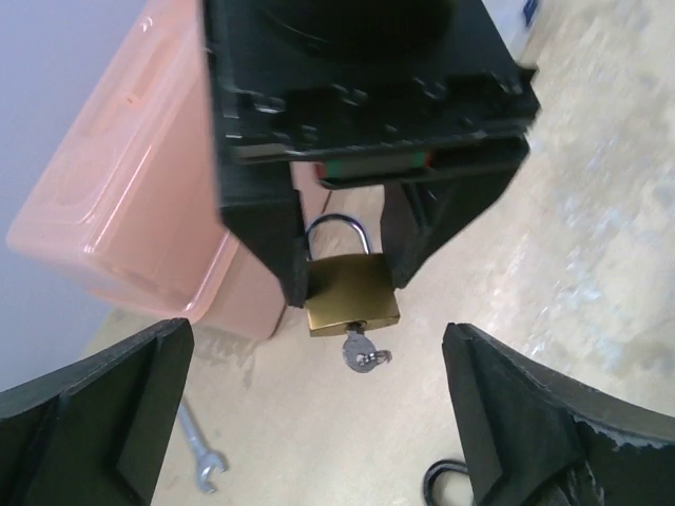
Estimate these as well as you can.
depth of the padlock at <350, 300> (cm):
18
the padlock at <350, 300> left/right of gripper:
right
